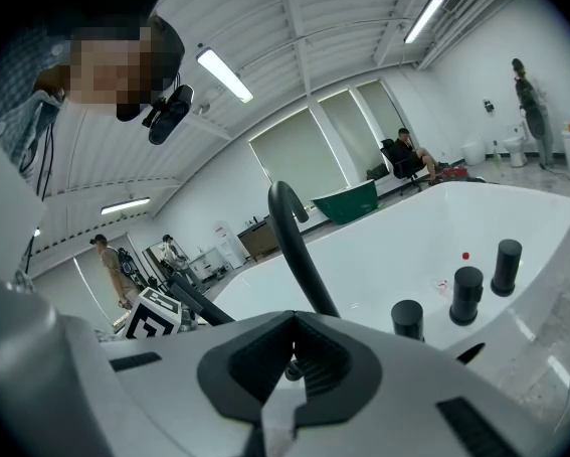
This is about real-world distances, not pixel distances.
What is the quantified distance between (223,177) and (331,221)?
2.718 metres

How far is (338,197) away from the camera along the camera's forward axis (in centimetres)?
250.6

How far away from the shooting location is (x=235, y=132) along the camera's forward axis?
2.868 m

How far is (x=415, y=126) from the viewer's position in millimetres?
2204

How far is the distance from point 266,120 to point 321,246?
335.0 cm

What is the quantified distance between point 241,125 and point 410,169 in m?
3.397

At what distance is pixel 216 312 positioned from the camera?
196 mm

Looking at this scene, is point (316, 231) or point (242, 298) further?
point (316, 231)

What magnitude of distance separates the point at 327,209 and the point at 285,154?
156.7 cm

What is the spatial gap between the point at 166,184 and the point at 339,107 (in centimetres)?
424.5

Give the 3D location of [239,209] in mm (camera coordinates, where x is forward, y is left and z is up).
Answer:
(3540, 1085, 449)

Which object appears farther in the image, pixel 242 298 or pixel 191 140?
pixel 191 140

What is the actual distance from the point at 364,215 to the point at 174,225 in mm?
4919

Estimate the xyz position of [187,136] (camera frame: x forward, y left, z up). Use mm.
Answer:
(2318, 1823, 1718)

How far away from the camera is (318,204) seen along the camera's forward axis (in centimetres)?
279.8

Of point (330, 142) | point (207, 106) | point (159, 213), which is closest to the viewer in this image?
point (207, 106)

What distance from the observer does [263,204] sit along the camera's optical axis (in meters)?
3.434

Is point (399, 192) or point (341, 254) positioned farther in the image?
point (399, 192)

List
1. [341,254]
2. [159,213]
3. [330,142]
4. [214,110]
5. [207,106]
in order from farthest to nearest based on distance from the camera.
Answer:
[159,213] > [330,142] > [214,110] > [207,106] > [341,254]

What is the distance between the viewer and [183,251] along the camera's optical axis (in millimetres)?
4089

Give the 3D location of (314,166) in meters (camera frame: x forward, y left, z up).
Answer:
(3.135, -0.626, 1.358)

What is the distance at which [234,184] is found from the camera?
3.407 metres

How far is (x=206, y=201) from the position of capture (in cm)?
360.2
